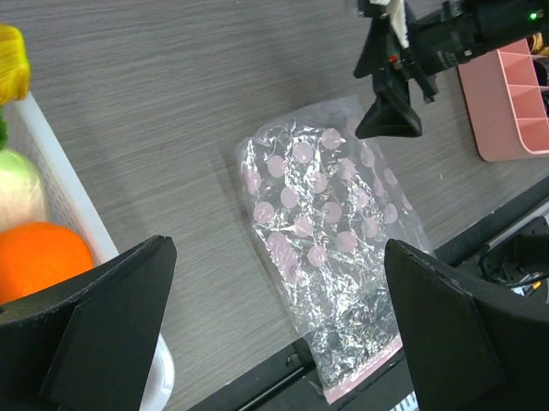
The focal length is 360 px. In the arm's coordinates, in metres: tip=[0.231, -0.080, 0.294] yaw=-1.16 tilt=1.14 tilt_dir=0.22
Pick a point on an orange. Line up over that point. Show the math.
Orange: pixel (35, 256)
Where the gripper would land: (183, 269)
Gap right in the picture: about -0.116 m
Gap up in the picture: about 0.002 m
Picture right, in the arm's axes = (cos(yaw), sin(yaw)) = (cos(-1.16), sin(-1.16)) = (0.399, -0.917)
Picture up, in the arm's axes = (-sin(yaw), cos(yaw)) = (0.917, 0.399)
Move = gap right * picture right + gap up * picture up = -0.116 * (0.399, -0.917) + 0.002 * (0.917, 0.399) = (-0.044, 0.107) m
Goal = tip + move = (0.231, -0.080) + (-0.044, 0.107) = (0.187, 0.027) m
Distance to move = sqrt((-0.044)^2 + 0.107^2) = 0.116 m
Lined up to begin with (within 0.02 m)? 0.116 >= 0.02, so no
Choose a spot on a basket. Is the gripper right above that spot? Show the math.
Basket: pixel (32, 137)
Where the gripper would land: (183, 269)
Gap right in the picture: about -0.134 m
Gap up in the picture: about 0.094 m
Picture right, in the arm's axes = (cos(yaw), sin(yaw)) = (cos(-1.16), sin(-1.16)) = (0.399, -0.917)
Picture up, in the arm's axes = (-sin(yaw), cos(yaw)) = (0.917, 0.399)
Move = gap right * picture right + gap up * picture up = -0.134 * (0.399, -0.917) + 0.094 * (0.917, 0.399) = (0.033, 0.160) m
Goal = tip + move = (0.231, -0.080) + (0.033, 0.160) = (0.264, 0.080) m
Distance to move = sqrt(0.033^2 + 0.160^2) = 0.163 m
Lined up (within 0.02 m)? 0.163 >= 0.02, so no
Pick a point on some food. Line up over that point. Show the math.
Food: pixel (17, 192)
Where the gripper would land: (183, 269)
Gap right in the picture: about -0.140 m
Gap up in the picture: about 0.052 m
Picture right, in the arm's axes = (cos(yaw), sin(yaw)) = (cos(-1.16), sin(-1.16)) = (0.399, -0.917)
Picture up, in the arm's axes = (-sin(yaw), cos(yaw)) = (0.917, 0.399)
Move = gap right * picture right + gap up * picture up = -0.140 * (0.399, -0.917) + 0.052 * (0.917, 0.399) = (-0.008, 0.149) m
Goal = tip + move = (0.231, -0.080) + (-0.008, 0.149) = (0.223, 0.069) m
Distance to move = sqrt((-0.008)^2 + 0.149^2) = 0.149 m
Lined up to begin with (within 0.02 m)? 0.149 >= 0.02, so no
